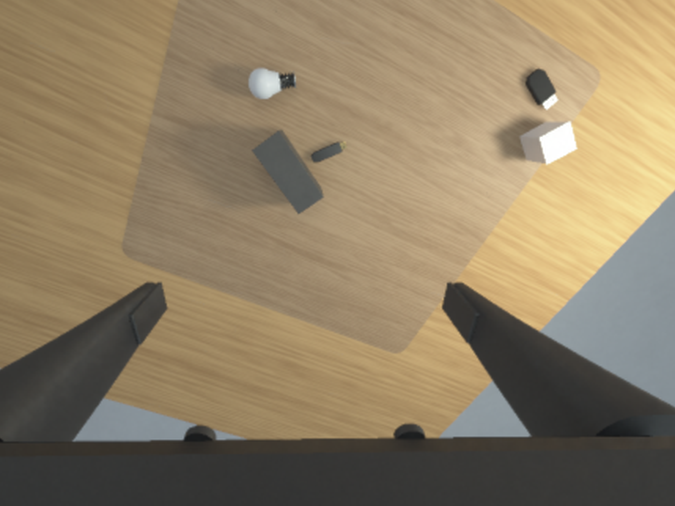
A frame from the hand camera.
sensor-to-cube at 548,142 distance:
338 mm
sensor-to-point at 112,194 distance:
334 mm
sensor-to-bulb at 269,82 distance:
284 mm
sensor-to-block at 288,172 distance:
302 mm
